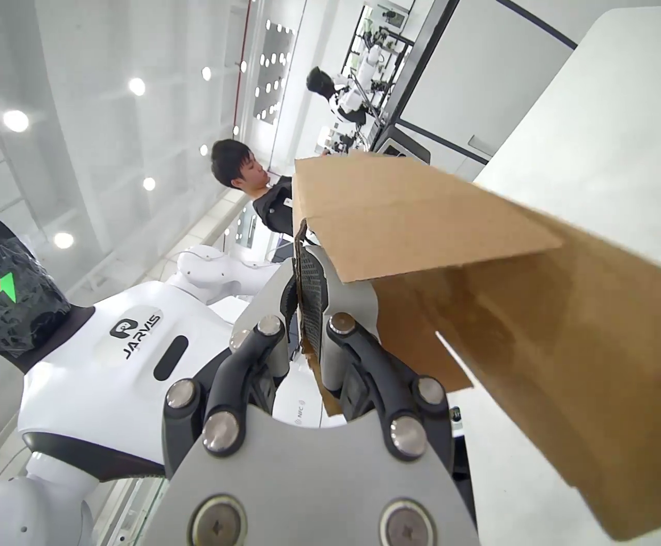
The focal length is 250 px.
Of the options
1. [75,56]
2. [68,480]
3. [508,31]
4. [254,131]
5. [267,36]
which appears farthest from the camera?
[254,131]

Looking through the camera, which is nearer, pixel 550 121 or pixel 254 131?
pixel 550 121

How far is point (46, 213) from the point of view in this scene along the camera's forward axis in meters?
2.809

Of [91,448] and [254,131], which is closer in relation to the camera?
[91,448]

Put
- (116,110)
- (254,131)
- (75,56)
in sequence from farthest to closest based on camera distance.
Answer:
(254,131)
(116,110)
(75,56)

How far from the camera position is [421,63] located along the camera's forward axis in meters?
0.663

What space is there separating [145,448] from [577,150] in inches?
29.58

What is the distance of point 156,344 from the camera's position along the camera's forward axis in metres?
0.348

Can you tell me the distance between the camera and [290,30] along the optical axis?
441.8cm

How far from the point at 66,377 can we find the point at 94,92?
13.205ft

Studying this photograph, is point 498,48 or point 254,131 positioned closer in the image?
point 498,48

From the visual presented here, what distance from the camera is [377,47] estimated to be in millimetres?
1645

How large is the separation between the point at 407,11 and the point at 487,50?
4.849 metres

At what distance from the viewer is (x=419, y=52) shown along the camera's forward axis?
709 mm

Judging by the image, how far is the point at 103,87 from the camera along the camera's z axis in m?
2.790

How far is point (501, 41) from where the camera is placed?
58.1 centimetres

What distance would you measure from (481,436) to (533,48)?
92.2 centimetres

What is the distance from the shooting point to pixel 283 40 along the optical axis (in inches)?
179.24

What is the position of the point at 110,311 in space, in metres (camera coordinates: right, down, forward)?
(-0.315, 0.065, 0.374)

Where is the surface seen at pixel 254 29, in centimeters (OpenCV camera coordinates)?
(-115.0, -451.3, 439.9)

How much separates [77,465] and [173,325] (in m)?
0.198

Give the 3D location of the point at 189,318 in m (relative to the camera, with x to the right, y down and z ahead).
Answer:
(-0.207, 0.082, 0.404)

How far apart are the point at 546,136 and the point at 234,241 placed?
652.6cm
